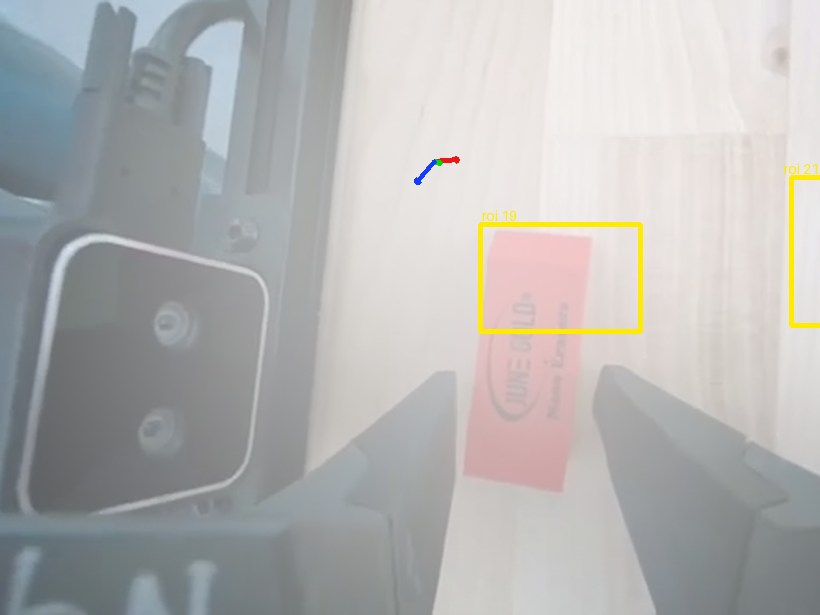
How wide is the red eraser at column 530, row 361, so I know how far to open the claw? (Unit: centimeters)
About 1.7 centimetres.
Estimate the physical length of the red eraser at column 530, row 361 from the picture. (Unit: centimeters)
Somewhere around 4.2 centimetres.
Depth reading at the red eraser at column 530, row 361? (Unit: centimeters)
It's roughly 9.3 centimetres from the lens.
